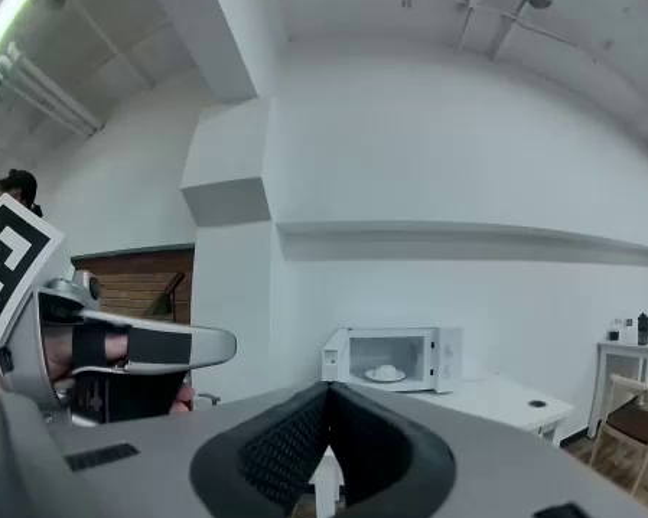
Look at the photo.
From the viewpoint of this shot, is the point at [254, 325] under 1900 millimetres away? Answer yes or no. yes
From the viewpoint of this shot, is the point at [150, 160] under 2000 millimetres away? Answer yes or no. yes
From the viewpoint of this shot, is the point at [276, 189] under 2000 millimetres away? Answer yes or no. yes
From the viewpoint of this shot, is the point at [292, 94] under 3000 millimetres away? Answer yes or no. yes
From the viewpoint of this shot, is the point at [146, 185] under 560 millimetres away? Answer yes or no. no
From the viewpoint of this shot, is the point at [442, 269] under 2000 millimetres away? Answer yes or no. yes
